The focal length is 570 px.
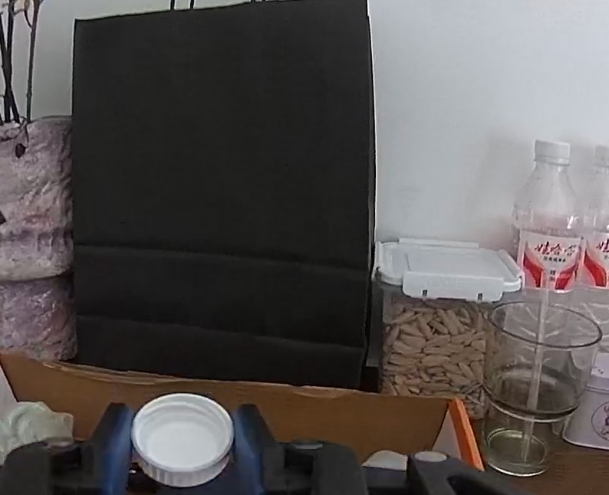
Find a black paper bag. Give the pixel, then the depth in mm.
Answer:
(224, 189), 436 mm

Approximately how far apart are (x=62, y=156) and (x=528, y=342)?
411 mm

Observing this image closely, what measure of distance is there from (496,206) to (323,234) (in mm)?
192

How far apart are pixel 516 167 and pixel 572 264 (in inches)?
4.10

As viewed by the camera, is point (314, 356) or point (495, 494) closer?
point (495, 494)

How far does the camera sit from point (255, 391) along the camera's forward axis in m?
0.353

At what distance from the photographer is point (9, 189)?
1.479 ft

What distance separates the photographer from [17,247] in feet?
1.525

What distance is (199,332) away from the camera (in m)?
0.462

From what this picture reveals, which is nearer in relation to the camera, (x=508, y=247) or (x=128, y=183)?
(x=128, y=183)

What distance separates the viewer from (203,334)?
0.462 meters

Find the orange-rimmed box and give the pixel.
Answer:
(220, 393)

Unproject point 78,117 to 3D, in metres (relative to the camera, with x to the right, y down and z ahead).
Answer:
(-0.185, -0.112, 0.443)

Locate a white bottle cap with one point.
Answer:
[182, 438]

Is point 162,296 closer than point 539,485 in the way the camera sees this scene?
No

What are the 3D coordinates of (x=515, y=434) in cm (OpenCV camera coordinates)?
(15.5, 12.7, 37.0)

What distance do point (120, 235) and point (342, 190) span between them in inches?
7.42

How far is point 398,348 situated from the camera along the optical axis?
0.439 m

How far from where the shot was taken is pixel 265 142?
0.421 metres

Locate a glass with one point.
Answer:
(534, 397)

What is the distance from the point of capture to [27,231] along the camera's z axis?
0.464 metres
